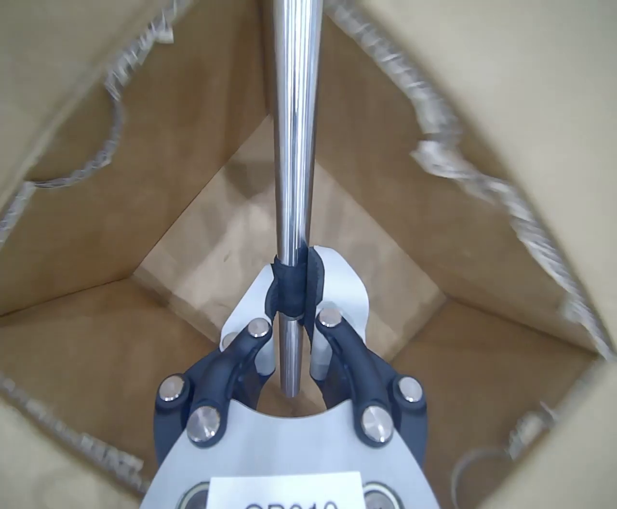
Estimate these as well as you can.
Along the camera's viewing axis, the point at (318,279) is 10.1 cm out.
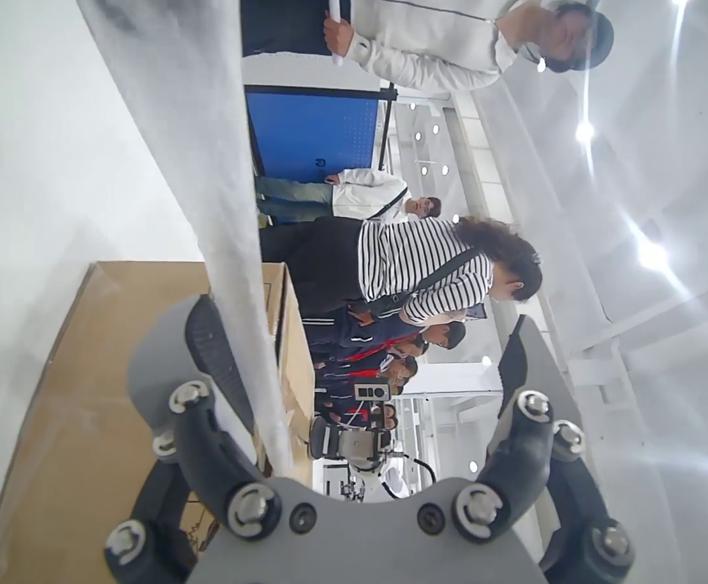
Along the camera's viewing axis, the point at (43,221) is 21.3 cm out.
